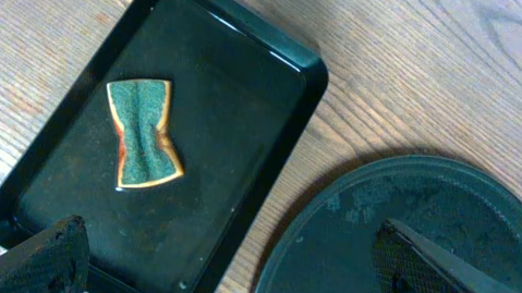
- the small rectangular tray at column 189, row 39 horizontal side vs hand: left
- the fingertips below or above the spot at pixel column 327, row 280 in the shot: above
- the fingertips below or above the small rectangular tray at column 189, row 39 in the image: below
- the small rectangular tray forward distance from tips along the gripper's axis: 10.6 inches
